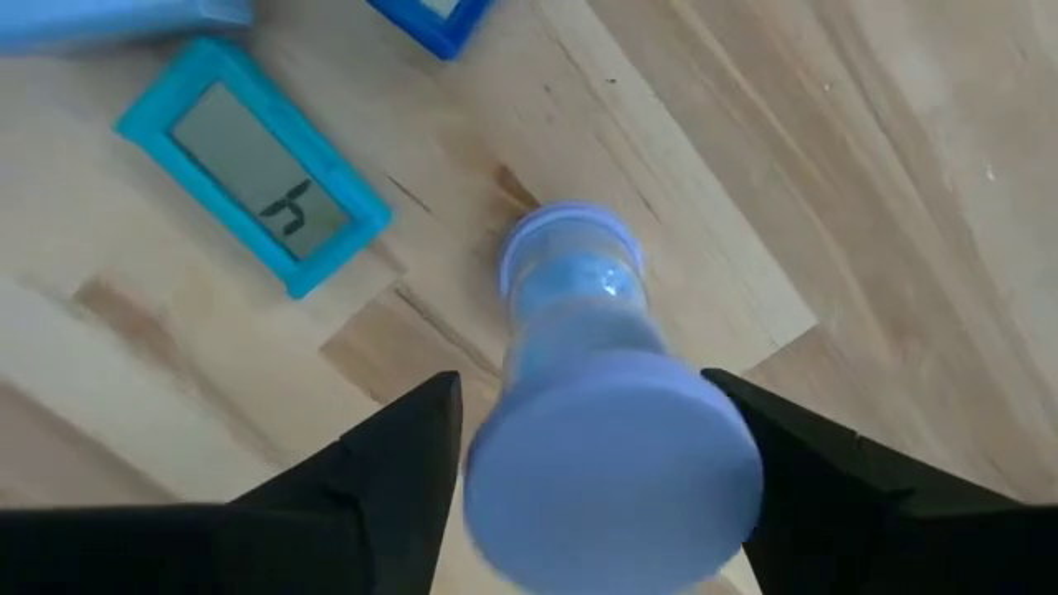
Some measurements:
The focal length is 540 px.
> Before the grasp: does the flat teal rectangular timer at (250,161) fit within a 6 centimeters grip aperture? Write 1 for yes and 0 for no.
1
> Length of the straight line joining the pale wood-plank desk at (860,166) and the flat teal rectangular timer at (250,161)? Measure in centimeters. Roughly is fine.
About 17 centimeters apart.
